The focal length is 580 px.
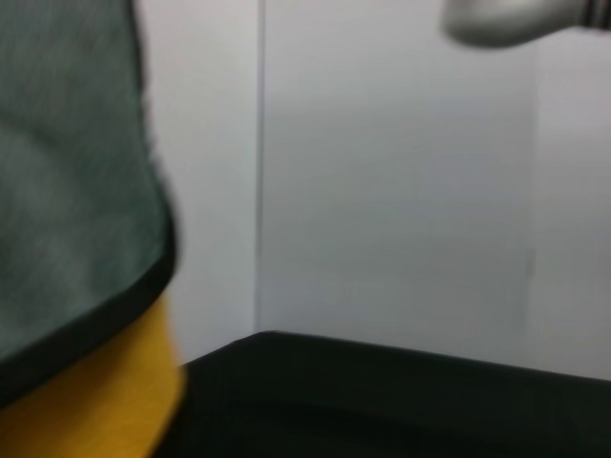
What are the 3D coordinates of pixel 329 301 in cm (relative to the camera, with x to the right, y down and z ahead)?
(4.3, 9.8, 80.9)

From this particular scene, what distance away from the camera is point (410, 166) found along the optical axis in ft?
2.583

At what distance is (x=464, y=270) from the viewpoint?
2.495 feet

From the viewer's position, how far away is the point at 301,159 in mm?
822

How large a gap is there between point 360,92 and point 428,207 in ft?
0.611

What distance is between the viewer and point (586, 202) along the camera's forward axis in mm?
719

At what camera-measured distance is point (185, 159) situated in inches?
27.14

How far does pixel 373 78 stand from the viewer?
2.639ft

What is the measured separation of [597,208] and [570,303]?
121 mm

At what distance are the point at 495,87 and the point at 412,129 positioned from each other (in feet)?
0.377

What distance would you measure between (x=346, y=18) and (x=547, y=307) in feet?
1.537

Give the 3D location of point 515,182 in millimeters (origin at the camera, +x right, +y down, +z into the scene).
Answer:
(275, -62, 747)

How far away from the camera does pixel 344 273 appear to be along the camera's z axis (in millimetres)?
805

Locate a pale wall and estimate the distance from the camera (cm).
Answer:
(382, 191), 79.6 cm

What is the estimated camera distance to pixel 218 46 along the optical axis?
74.3 cm
